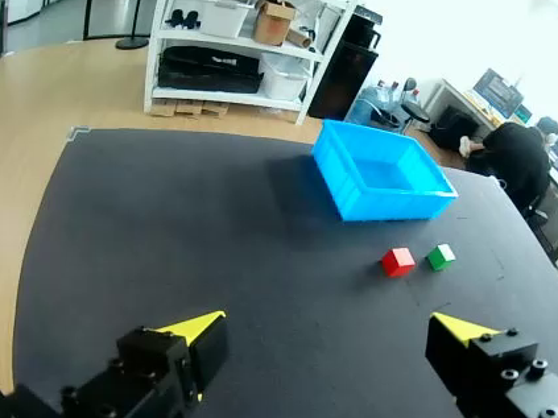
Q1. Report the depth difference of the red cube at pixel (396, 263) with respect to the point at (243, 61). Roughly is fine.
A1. About -141 cm.

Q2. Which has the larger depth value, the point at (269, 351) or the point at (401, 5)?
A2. The farther one is the point at (401, 5).

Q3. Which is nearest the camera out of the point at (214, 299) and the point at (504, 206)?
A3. The point at (214, 299), I think.

